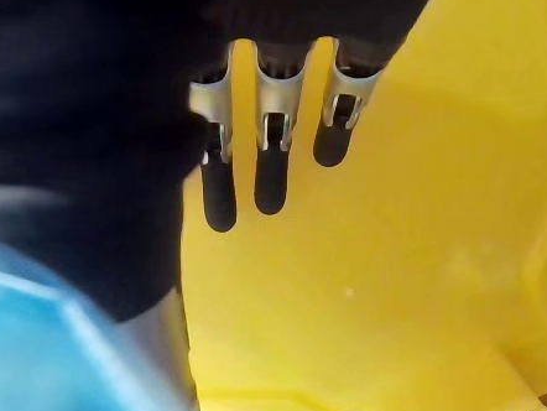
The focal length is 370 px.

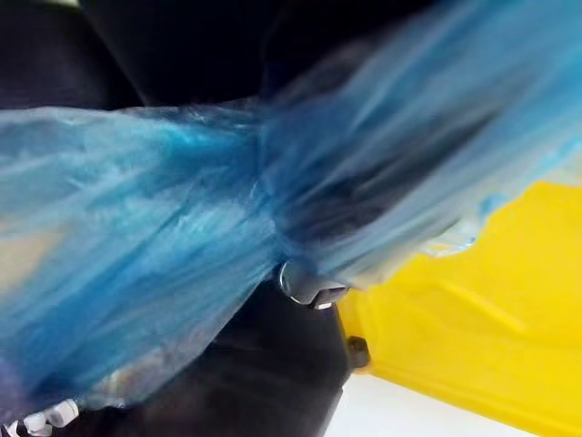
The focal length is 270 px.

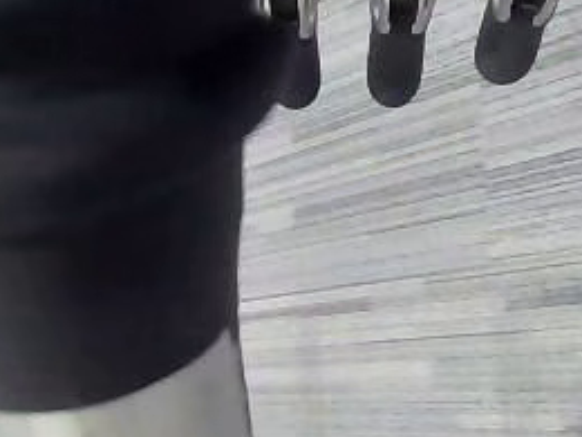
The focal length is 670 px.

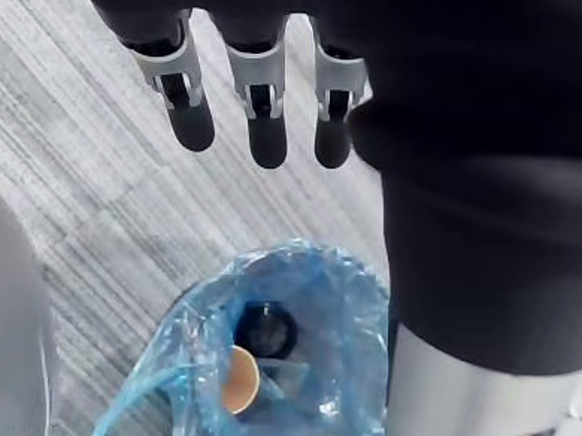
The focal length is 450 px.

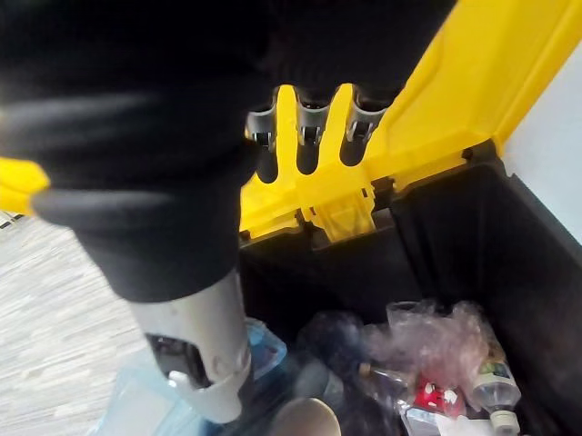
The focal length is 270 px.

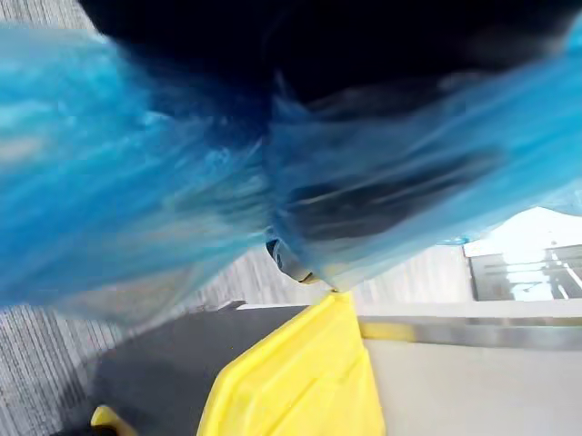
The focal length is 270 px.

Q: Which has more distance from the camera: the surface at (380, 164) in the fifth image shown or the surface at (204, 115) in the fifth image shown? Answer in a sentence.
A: The surface at (380, 164) in the fifth image shown is further.
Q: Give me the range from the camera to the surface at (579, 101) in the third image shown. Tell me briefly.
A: About 63.6 cm from the camera.
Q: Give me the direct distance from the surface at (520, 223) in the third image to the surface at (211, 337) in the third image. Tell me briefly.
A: Looks like 63.7 cm.
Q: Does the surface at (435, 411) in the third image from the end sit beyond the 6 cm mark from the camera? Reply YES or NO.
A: YES
